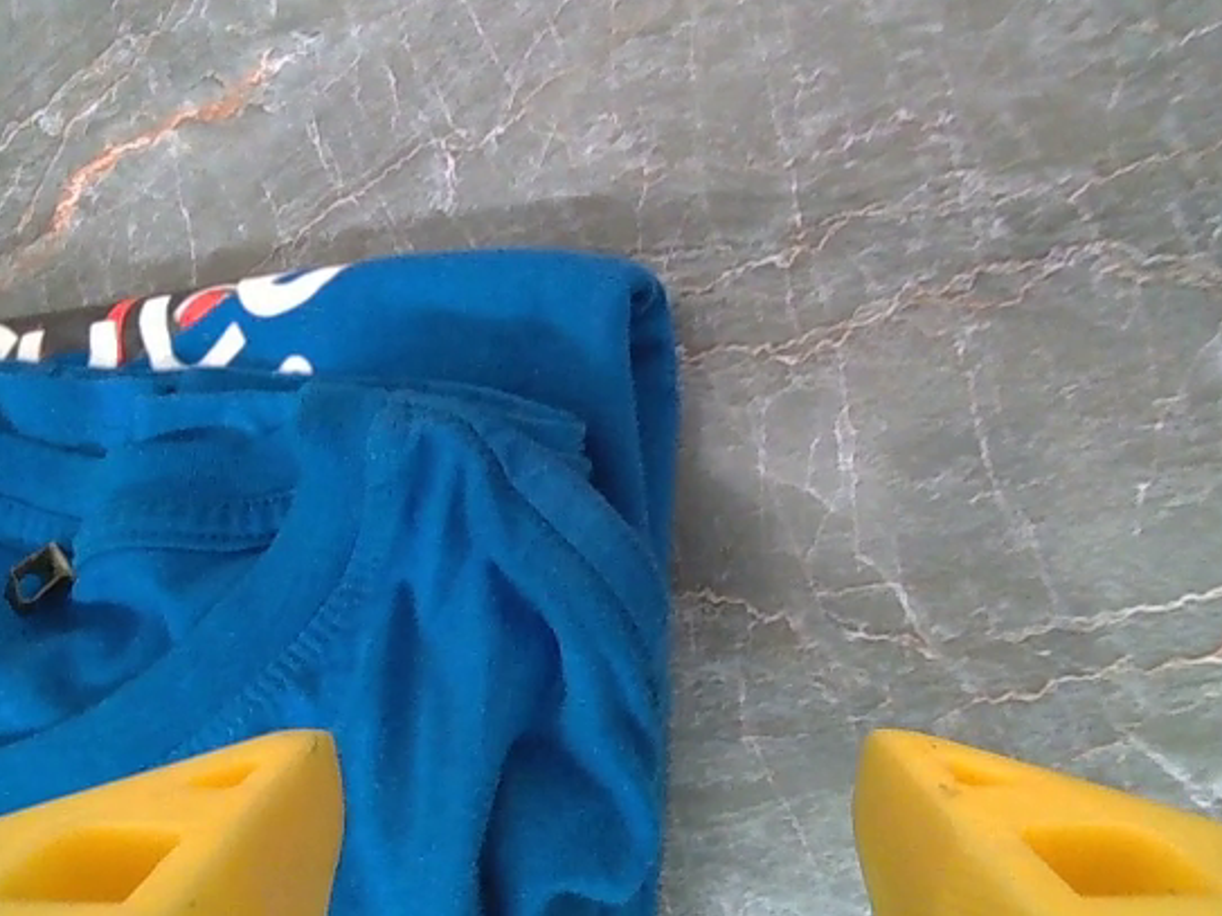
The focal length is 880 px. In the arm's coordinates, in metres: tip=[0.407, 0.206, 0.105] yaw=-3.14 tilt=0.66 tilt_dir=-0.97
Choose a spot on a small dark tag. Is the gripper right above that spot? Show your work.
Small dark tag: at (39, 575)
Spot straight below the gripper: (768, 653)
Offset right in the picture: about -0.147 m
Offset up in the picture: about 0.013 m
Picture right, in the arm's axes = (cos(yaw), sin(yaw)) = (cos(-3.14), sin(-3.14)) = (-1.000, -0.002)
Picture up, in the arm's axes = (-sin(yaw), cos(yaw)) = (0.002, -1.000)
Move = offset right * picture right + offset up * picture up = -0.147 * (-1.000, -0.002) + 0.013 * (0.002, -1.000) = (0.147, -0.013) m
New position = tip + move = (0.407, 0.206) + (0.147, -0.013) = (0.554, 0.193) m
Length of the move = sqrt(0.147^2 + (-0.013)^2) = 0.148 m
Lined up (within 0.02 m)? 0.148 >= 0.02, so no
